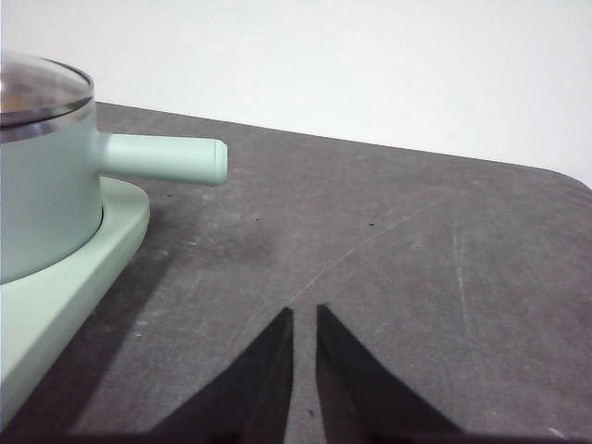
Is the spot at x=33, y=403 nearer to the point the photo was taken from than the spot at x=527, y=184? Return a boolean.

true

Is the spot at x=41, y=144 nearer to the point the photo was taken from than the spot at x=311, y=135? Return a boolean.

true

Is the steamer at x=42, y=203 nearer to the point the photo was taken from than the spot at x=166, y=337? Return a boolean.

true

